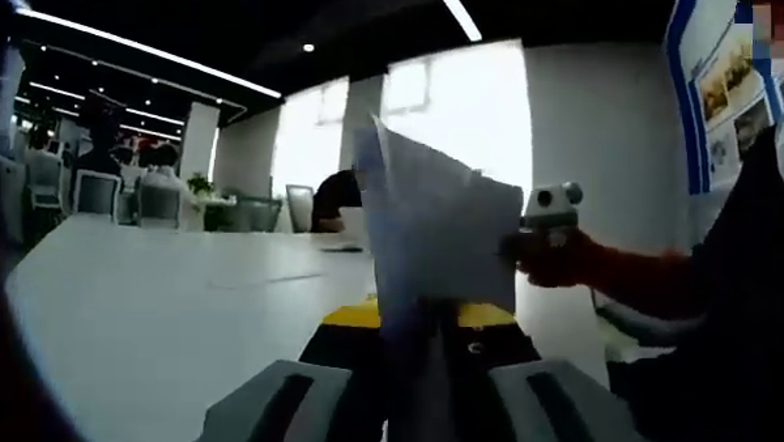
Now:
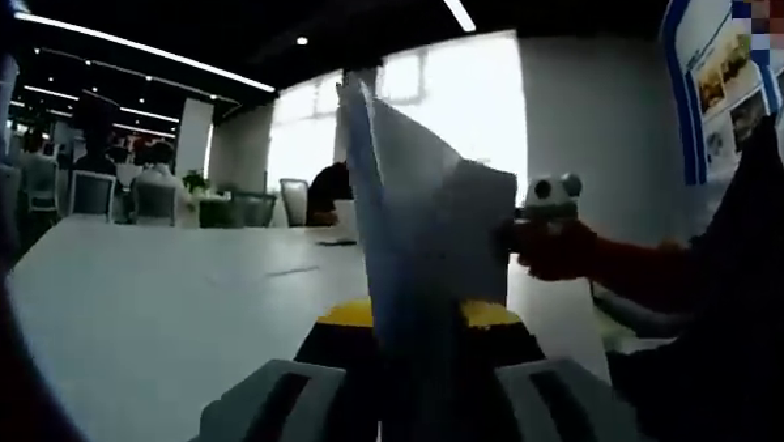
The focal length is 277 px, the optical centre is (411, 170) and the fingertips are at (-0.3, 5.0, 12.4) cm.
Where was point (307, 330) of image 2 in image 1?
[312, 331]
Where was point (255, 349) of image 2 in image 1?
[258, 352]
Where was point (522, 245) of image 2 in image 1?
[526, 254]
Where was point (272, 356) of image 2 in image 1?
[277, 357]
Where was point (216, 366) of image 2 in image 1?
[220, 367]
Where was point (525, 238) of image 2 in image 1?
[532, 249]
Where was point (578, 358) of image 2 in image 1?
[574, 361]
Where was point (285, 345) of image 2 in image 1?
[289, 347]
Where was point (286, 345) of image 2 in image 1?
[290, 347]
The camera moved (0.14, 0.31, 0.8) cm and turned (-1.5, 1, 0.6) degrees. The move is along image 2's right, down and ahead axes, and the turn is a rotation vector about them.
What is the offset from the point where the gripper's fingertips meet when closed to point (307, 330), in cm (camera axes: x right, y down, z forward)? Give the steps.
Same point in image 1: (312, 331)
Lens distortion: too large to triangulate
Depth ≈ 28.6 cm
Right of the camera ≈ -13.0 cm
Down from the camera ≈ 19.9 cm
Offset = (right, down, depth) − fingertips = (-13.0, 19.9, 28.6) − (-0.3, 5.0, 12.4) = (-12.7, 14.9, 16.2) cm
Between the fingers? no
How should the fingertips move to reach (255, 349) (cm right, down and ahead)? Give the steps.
Same point in image 1: (258, 352)
Lens distortion: too large to triangulate
Depth ≈ 21.1 cm
Right of the camera ≈ -16.6 cm
Down from the camera ≈ 18.9 cm
Offset = (right, down, depth) − fingertips = (-16.6, 18.9, 21.1) − (-0.3, 5.0, 12.4) = (-16.3, 13.9, 8.7) cm
Between the fingers? no
